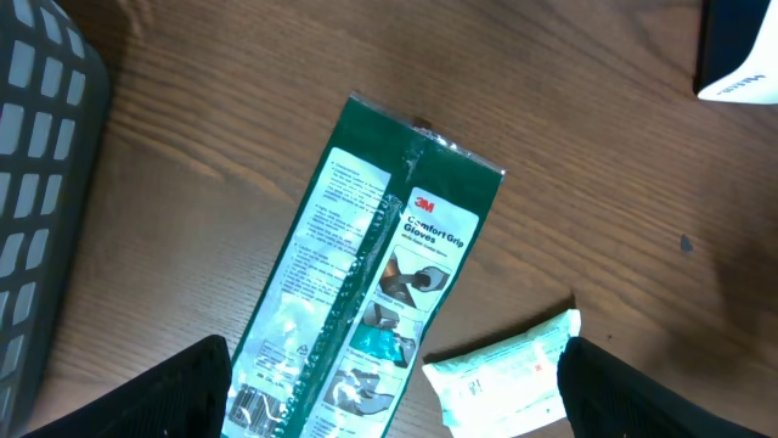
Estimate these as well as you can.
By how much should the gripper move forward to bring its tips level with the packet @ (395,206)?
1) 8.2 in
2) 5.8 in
1
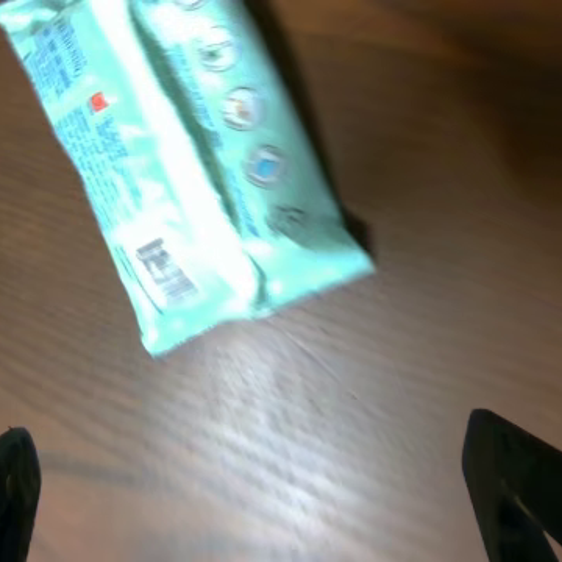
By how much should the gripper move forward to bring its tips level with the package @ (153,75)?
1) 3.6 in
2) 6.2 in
1
